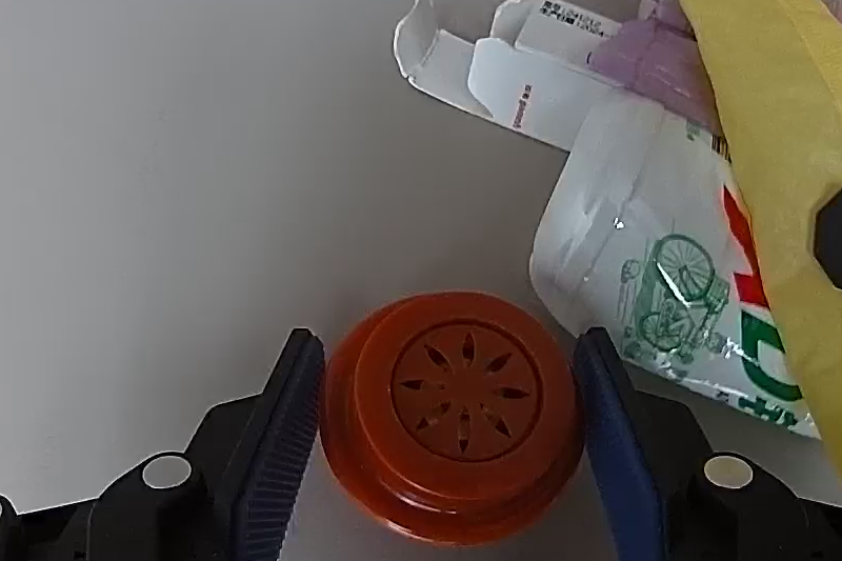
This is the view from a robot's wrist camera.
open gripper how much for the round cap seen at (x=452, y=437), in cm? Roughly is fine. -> 4 cm
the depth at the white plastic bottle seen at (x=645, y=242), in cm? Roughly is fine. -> 11 cm
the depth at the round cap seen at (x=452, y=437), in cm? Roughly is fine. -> 9 cm
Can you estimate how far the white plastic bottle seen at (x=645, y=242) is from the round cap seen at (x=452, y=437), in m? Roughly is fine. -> 0.05 m
